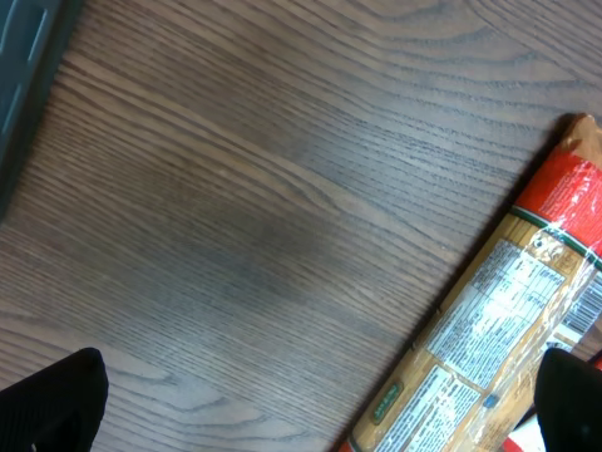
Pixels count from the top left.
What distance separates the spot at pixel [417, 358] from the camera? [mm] Depth: 249 millimeters.
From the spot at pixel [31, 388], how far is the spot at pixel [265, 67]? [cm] About 20.4 centimeters, straight-line.
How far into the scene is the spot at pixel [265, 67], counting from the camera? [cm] That's 23.6 centimeters.
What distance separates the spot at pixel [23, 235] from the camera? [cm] Close to 25.7 centimeters.
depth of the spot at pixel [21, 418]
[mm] It's roughly 71 millimeters from the lens.
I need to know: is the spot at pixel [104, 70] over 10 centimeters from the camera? Yes.
